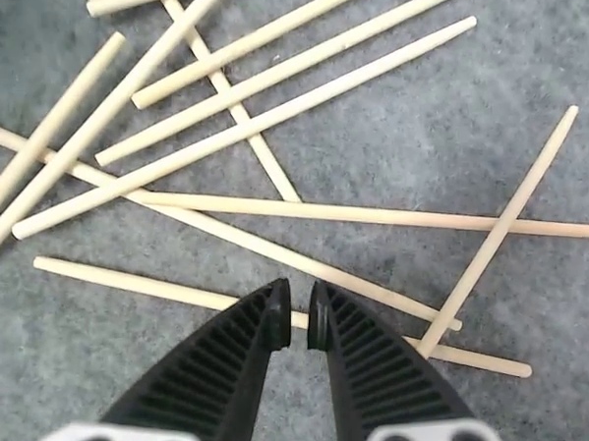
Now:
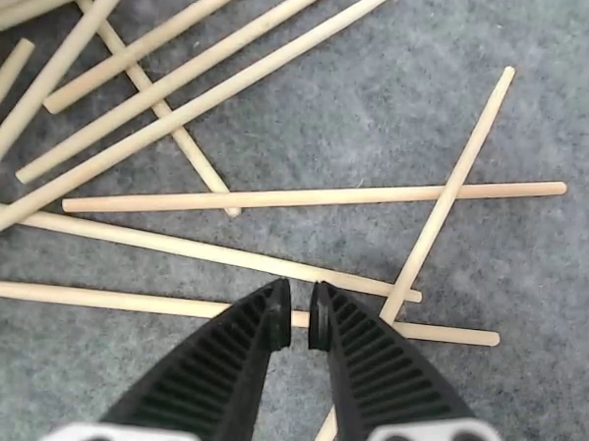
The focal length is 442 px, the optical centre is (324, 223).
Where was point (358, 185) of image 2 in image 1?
[413, 208]
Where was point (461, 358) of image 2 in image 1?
[492, 385]
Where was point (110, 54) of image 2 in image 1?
[196, 59]
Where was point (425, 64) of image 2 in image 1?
[488, 98]
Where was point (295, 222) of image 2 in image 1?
[350, 237]
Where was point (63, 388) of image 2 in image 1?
[118, 370]
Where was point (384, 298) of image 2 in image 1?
[428, 322]
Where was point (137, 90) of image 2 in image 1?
[216, 92]
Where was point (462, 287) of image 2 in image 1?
[501, 317]
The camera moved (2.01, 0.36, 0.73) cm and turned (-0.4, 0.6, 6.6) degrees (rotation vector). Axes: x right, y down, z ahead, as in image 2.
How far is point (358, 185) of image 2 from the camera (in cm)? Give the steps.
Same point in image 1: (413, 208)
Lens distortion: small
Without the rotation = (413, 208) rotated by (0.4, -0.6, -6.6) degrees = (406, 195)
Shift in x = 406 - 358 = 48 px
Pixels from centre = 406 - 324 = 82 px
Depth = (focal length * move right - pixels from centre * move ahead) / shift = (442 * 2.01 - 82 * 0.73) / 48 = (888.42 - 59.86) / 48 = 828.56 / 48 = 17.3 cm
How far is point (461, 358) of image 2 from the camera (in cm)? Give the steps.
Same point in image 1: (492, 385)
Lens distortion: small
Without the rotation = (492, 385) rotated by (0.4, -0.6, -6.6) degrees = (504, 361)
Shift in x = 504 - 461 = 43 px
Pixels from centre = 504 - 324 = 180 px
Depth = (focal length * move right - pixels from centre * move ahead) / shift = (442 * 2.01 - 180 * 0.73) / 43 = (888.42 - 131.4) / 43 = 757.02 / 43 = 17.6 cm
